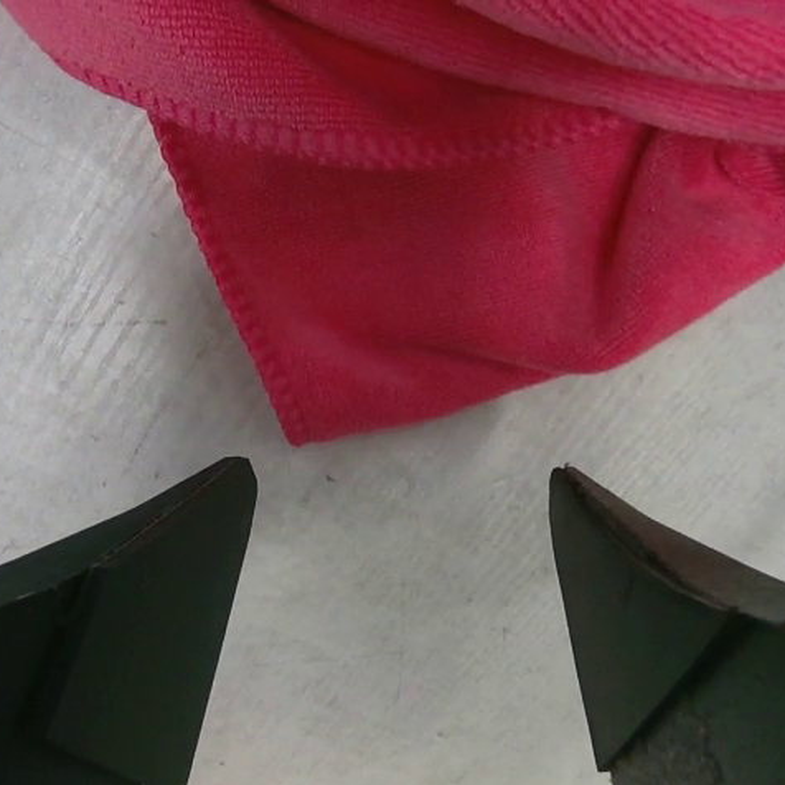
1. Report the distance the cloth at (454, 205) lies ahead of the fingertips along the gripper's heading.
4 centimetres
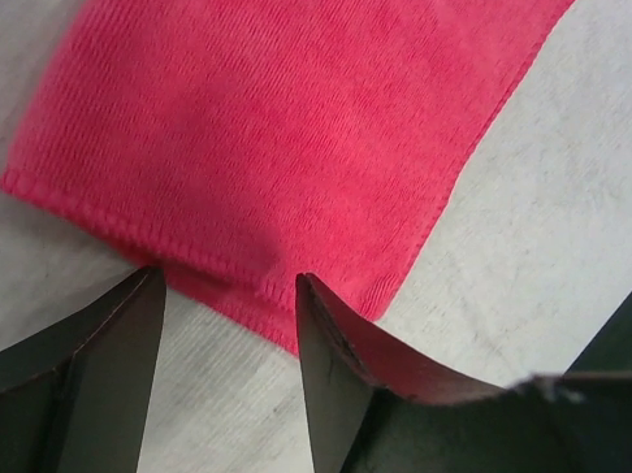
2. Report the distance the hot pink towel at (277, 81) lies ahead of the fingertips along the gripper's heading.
4 centimetres
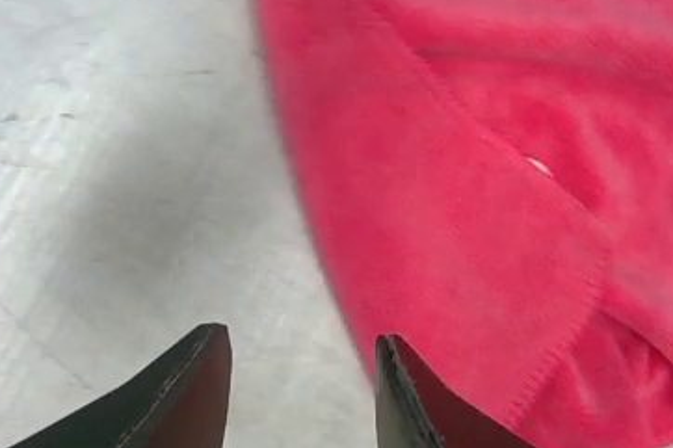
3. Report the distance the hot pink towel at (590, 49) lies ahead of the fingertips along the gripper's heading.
15 centimetres
